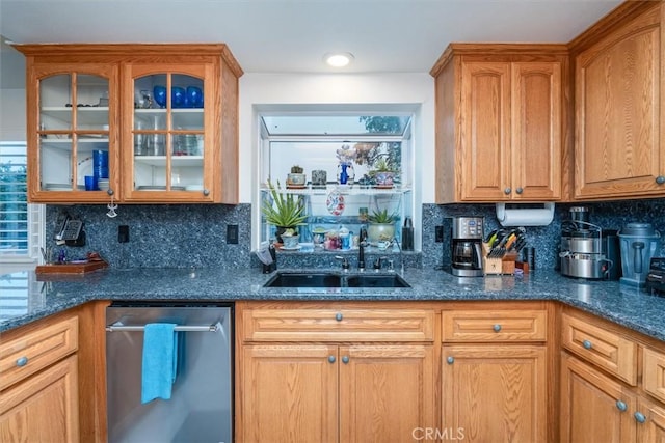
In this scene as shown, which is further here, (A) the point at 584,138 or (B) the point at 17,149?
(B) the point at 17,149

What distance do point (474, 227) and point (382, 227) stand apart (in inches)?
26.2

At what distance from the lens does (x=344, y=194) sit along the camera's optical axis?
233 cm

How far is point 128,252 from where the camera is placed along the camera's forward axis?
83.7 inches

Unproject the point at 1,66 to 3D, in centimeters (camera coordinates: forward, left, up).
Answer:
(220, 234, 110)

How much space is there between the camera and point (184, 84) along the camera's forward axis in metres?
1.85

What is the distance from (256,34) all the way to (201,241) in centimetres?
133

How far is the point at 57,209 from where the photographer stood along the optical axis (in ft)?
6.96

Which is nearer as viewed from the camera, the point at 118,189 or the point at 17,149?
the point at 118,189

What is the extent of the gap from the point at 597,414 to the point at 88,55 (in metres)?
3.08

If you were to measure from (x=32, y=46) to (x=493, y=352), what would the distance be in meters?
3.00

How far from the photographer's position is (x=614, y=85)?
153 cm

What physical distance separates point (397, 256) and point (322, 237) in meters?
0.58

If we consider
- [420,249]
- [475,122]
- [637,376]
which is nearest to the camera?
[637,376]

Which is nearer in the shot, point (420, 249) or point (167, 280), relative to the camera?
point (167, 280)

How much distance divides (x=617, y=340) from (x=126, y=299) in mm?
2062

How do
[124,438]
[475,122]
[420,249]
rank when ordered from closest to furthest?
[124,438], [475,122], [420,249]

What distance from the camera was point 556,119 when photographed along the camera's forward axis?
179 centimetres

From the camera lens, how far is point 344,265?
205 cm

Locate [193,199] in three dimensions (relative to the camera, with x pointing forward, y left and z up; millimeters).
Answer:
(1824, 816, 128)

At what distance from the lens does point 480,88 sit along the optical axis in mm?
1805

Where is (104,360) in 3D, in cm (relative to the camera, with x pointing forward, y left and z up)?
(147, 108, -66)

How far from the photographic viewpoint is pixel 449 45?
1783 mm
